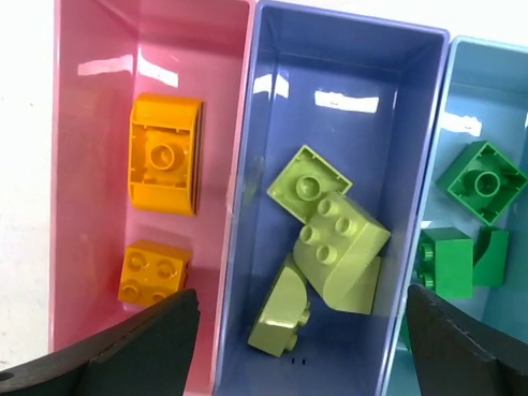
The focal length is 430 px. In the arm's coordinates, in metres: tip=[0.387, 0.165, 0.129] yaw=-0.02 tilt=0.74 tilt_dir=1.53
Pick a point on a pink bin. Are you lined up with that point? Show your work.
Pink bin: pixel (129, 40)
Spot straight below the gripper: (303, 263)
Offset right in the image ≈ -0.086 m
Offset up in the image ≈ 0.112 m
Image right, in the arm's axes = (cos(yaw), sin(yaw)) = (cos(-0.02), sin(-0.02)) = (1.000, -0.020)
Image up, in the arm's axes = (-sin(yaw), cos(yaw)) = (0.020, 1.000)
Move = offset right × image right + offset up × image up = -0.086 × (1.000, -0.020) + 0.112 × (0.020, 1.000) = (-0.084, 0.114) m
New position = tip + move = (0.387, 0.165) + (-0.084, 0.114) = (0.303, 0.279) m
Distance to move = √((-0.084)² + 0.114²) = 0.142 m
Lined up (within 0.02 m)? 0.142 ≥ 0.02, so no
